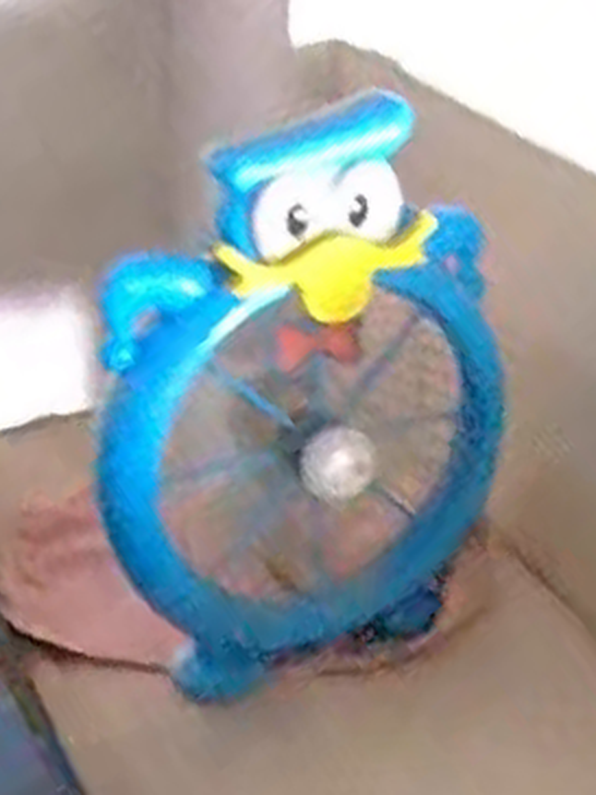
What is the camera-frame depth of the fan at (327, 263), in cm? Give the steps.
Edges: (304, 118), (304, 653)
True size across the line of sight ≈ 28.2 cm
Size in pixels = 653 - 118 = 535 px
Focal length ≈ 1330 px
Depth = focal length * true size / size in pixels = 1330 * 28.2 / 535 = 70.1 cm
